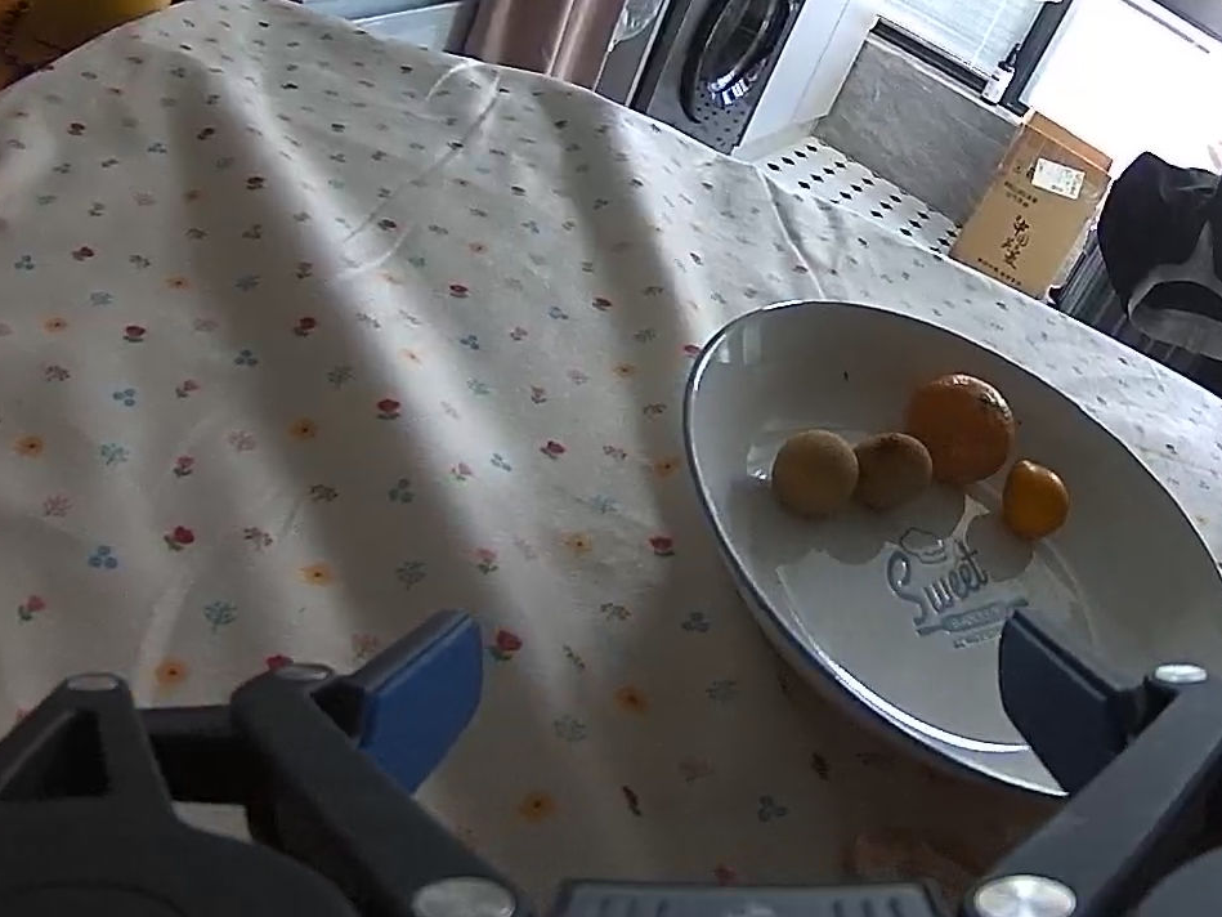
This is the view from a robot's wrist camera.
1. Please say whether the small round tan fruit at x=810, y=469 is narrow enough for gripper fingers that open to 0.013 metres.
no
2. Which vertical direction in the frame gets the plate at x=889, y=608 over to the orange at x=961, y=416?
up
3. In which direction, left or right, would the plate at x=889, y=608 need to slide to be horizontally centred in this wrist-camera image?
left
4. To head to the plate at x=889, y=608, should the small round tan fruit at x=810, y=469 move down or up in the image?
down
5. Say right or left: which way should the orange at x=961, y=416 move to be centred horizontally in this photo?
left
